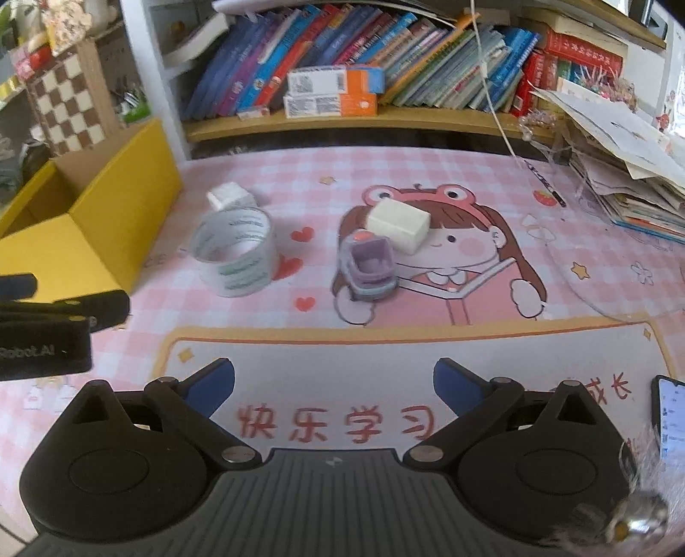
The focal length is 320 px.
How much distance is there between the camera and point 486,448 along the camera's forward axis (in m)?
0.054

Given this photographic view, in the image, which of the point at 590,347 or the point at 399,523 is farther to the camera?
the point at 590,347

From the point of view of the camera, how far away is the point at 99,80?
0.309 m

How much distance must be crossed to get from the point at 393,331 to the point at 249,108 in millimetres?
467

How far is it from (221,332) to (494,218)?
0.318 meters

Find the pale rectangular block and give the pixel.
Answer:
(400, 225)

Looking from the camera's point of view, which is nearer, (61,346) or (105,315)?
(61,346)

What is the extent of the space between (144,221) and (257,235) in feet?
0.477

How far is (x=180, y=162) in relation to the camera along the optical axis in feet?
1.613

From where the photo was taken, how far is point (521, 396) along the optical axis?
7.5 centimetres

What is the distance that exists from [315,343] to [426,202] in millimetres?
221

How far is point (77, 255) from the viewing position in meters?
0.242

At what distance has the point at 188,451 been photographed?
0.176ft

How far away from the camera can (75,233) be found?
22.2 cm

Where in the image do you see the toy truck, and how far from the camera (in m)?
[370, 267], 0.257 m

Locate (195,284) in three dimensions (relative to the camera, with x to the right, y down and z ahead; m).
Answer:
(-0.135, -0.001, 0.298)

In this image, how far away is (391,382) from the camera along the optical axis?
22.1 centimetres

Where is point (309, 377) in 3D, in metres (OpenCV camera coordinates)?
(-0.016, 0.067, 0.229)

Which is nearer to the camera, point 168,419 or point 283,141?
point 168,419
